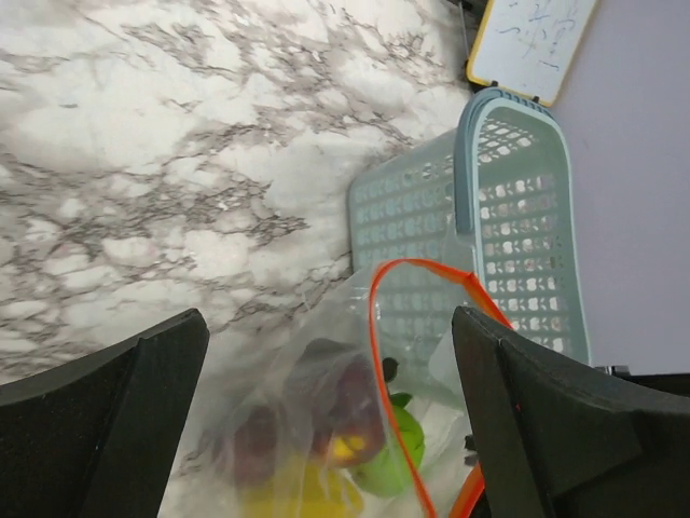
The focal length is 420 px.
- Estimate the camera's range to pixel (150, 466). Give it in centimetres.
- 10.4 centimetres
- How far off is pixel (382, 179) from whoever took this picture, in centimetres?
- 41.0 centimetres
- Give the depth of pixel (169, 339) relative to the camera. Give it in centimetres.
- 11.6 centimetres
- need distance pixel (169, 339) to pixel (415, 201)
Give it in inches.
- 11.3 inches
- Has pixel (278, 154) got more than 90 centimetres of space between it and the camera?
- no
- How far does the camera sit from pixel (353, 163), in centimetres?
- 47.0 centimetres
